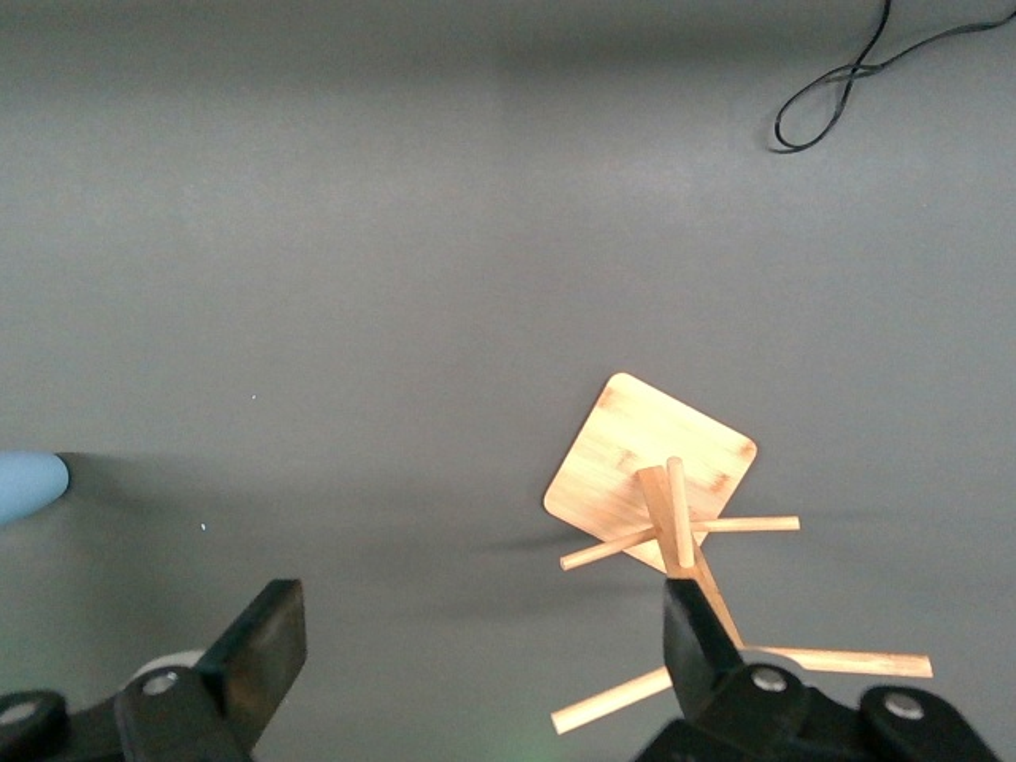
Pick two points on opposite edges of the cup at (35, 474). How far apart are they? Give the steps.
Physical size ≈ 6.0 cm
Edge pixels: (35, 453), (35, 511)
Size in pixels = 511 - 453 = 58 px
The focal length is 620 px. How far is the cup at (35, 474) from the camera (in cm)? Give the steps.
Distance from the camera = focal length × physical size / size in pixels = 620 × 6.0 / 58 = 64.1 cm
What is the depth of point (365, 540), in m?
0.66
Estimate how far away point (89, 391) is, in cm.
65.8
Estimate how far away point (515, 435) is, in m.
0.63
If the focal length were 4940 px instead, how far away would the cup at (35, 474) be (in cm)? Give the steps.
Distance from the camera = focal length × physical size / size in pixels = 4940 × 6.0 / 58 = 511.0 cm
